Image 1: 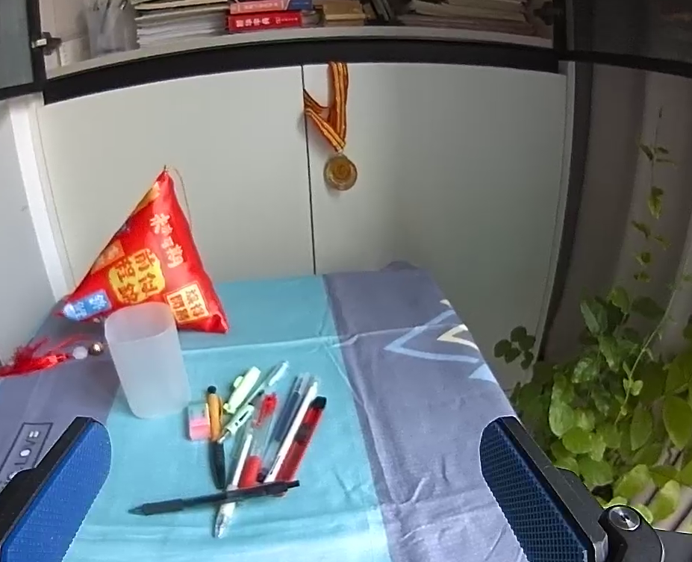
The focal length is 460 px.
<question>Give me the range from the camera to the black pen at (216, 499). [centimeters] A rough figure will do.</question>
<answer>32 cm</answer>
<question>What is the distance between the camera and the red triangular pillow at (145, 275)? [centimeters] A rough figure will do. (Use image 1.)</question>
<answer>49 cm</answer>
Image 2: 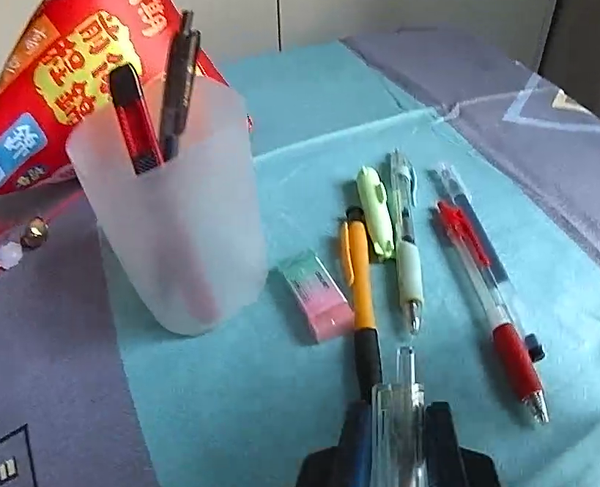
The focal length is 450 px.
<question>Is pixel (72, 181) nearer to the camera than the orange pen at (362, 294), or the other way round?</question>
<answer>the orange pen at (362, 294)</answer>
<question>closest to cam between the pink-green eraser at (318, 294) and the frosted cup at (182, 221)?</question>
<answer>the frosted cup</answer>
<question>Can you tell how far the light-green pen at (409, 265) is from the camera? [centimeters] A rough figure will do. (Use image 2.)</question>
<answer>21 cm</answer>
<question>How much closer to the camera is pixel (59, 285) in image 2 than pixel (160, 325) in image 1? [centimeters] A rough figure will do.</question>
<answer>18 cm</answer>
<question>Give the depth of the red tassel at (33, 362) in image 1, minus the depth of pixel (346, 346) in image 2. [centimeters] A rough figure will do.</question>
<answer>27 cm</answer>
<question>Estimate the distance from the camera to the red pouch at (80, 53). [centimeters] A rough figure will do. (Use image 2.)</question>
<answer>23 cm</answer>
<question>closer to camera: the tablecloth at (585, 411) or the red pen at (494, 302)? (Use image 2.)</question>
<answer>the tablecloth</answer>
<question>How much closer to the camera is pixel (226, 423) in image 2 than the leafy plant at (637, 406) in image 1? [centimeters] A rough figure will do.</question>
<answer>38 cm</answer>
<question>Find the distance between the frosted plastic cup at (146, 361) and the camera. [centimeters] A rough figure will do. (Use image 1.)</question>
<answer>38 cm</answer>
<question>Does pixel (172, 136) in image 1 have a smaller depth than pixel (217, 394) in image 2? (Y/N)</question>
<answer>N</answer>
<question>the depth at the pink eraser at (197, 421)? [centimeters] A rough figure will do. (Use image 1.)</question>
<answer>40 cm</answer>
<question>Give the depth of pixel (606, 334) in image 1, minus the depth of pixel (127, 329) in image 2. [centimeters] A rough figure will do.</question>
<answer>34 cm</answer>
